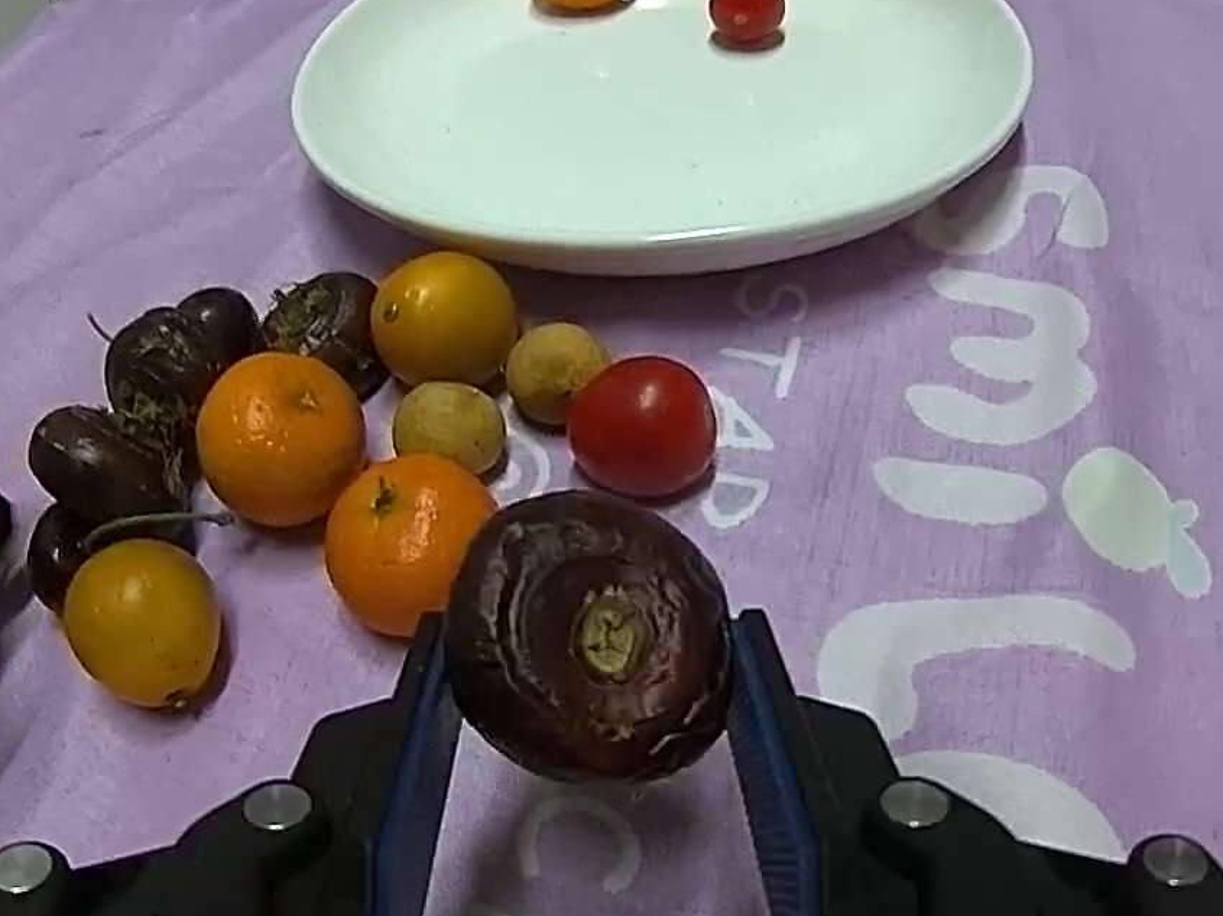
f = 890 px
Using a camera frame where z increases straight out from the lens, is the z value of the dark brown fruit at pixel (591,627) smaller than that of the small red tomato at pixel (648,418)?
=> yes
Suppose one were moved onto the camera's line of sight to the other, both keeping their distances. Which of the dark brown fruit at pixel (591,627) or the small red tomato at pixel (648,418) would do the blocking?
=> the dark brown fruit
